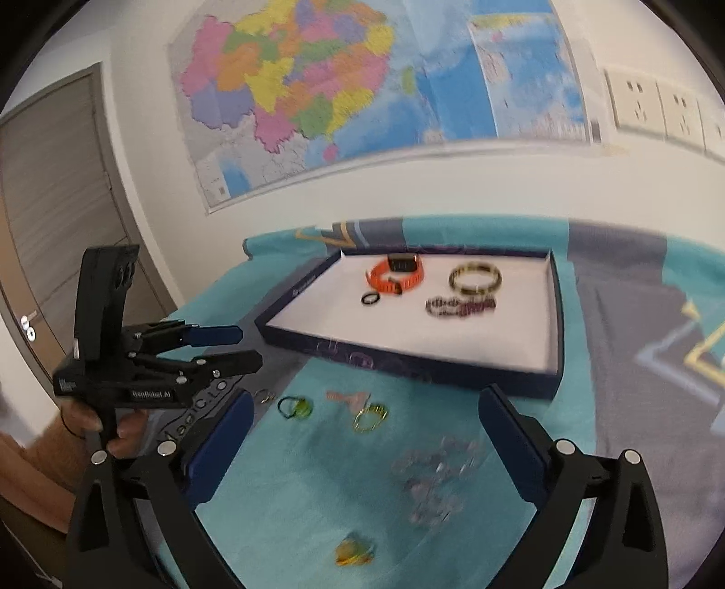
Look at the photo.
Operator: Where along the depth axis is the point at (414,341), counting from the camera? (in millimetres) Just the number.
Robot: 250
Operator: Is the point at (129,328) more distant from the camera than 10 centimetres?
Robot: yes
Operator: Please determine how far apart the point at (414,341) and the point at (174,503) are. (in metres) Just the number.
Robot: 0.228
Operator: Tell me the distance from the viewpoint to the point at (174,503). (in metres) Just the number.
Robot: 0.041
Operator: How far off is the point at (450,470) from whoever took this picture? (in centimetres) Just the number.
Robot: 14.4
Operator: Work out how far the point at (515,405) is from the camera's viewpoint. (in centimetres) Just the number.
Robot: 16.6
